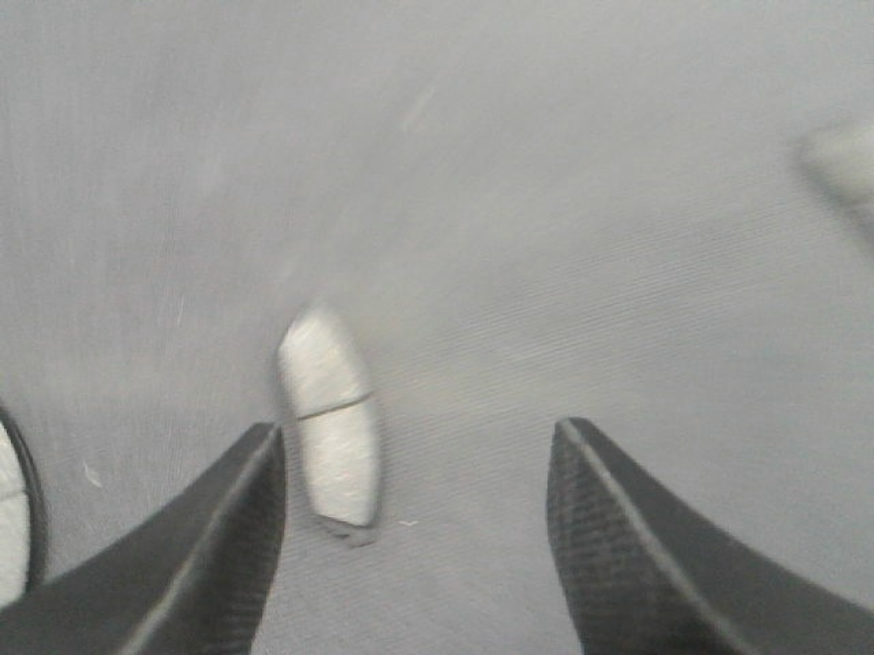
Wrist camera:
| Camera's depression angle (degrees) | 69 deg |
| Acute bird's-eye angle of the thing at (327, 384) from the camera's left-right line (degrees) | 72 deg |
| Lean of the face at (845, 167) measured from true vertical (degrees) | 80 deg |
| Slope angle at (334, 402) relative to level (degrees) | 1 deg |
